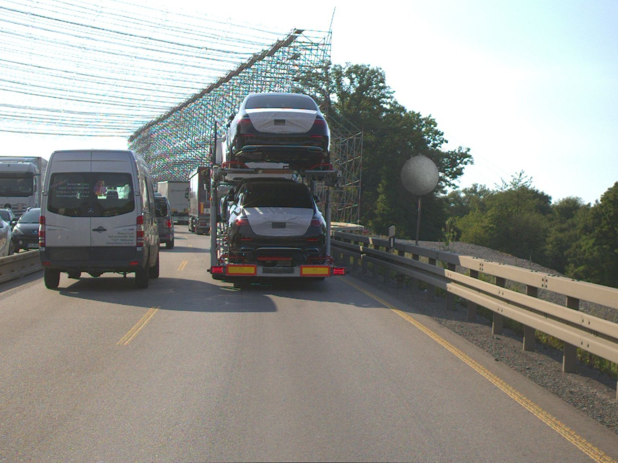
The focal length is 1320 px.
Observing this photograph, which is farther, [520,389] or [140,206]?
[140,206]

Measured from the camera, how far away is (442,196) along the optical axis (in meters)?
27.3

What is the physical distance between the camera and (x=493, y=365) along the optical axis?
13406 millimetres

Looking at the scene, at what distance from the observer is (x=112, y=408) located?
9991 millimetres

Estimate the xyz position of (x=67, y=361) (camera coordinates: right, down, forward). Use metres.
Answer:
(-2.42, 1.29, 13.21)

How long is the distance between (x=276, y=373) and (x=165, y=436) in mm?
3615

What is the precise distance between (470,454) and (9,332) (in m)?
9.01

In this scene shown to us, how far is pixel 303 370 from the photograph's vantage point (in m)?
12.8

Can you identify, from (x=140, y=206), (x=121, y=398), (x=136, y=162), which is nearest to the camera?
(x=121, y=398)

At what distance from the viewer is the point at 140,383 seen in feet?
37.5

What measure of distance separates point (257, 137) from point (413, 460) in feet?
52.9

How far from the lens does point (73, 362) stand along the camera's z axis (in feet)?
42.9

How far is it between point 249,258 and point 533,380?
13190 mm

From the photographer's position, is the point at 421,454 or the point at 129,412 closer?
the point at 421,454

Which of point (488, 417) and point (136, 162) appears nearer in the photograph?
point (488, 417)

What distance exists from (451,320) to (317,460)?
10.8 metres

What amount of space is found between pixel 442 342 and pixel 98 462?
8063 mm

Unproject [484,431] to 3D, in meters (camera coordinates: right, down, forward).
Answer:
(1.24, 1.40, 9.34)

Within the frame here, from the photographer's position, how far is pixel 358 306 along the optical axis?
2110 centimetres

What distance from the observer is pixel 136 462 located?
26.3ft

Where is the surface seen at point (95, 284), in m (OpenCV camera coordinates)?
(-4.19, 1.03, 25.97)

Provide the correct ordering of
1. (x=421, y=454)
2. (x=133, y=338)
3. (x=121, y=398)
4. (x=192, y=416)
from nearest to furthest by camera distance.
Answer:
1. (x=421, y=454)
2. (x=192, y=416)
3. (x=121, y=398)
4. (x=133, y=338)

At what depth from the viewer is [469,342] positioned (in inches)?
614
